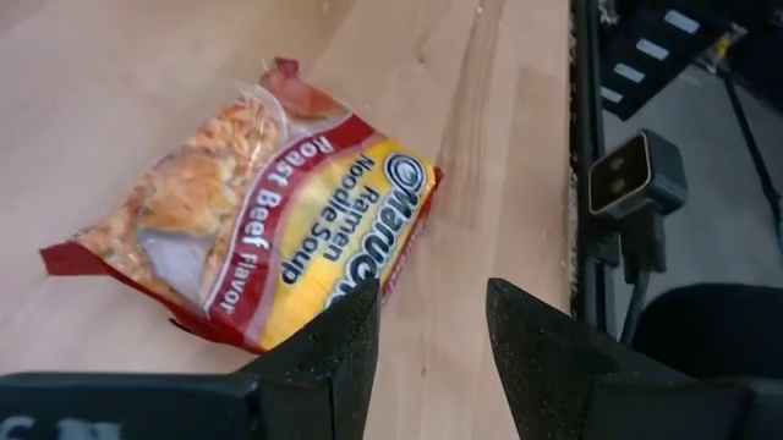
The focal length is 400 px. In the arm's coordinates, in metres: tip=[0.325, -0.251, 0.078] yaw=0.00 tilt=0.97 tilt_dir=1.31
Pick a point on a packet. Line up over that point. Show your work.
Packet: at (258, 232)
Going straight down, the gripper lands at: (352, 365)
Error right in the picture: about -0.049 m
Error up in the picture: about 0.039 m
Picture right, in the arm's axes = (cos(yaw), sin(yaw)) = (cos(0.00), sin(0.00)) = (1.000, 0.000)
Picture up, in the arm's axes = (-sin(yaw), cos(yaw)) = (0.000, 1.000)
Move = error right * picture right + error up * picture up = -0.049 * (1.000, 0.000) + 0.039 * (0.000, 1.000) = (-0.049, 0.039) m
Target = tip + move = (0.325, -0.251) + (-0.049, 0.039) = (0.276, -0.212) m
Length of the move = sqrt((-0.049)^2 + 0.039^2) = 0.063 m
Lined up before the move (within 0.02 m)? 0.063 >= 0.02, so no
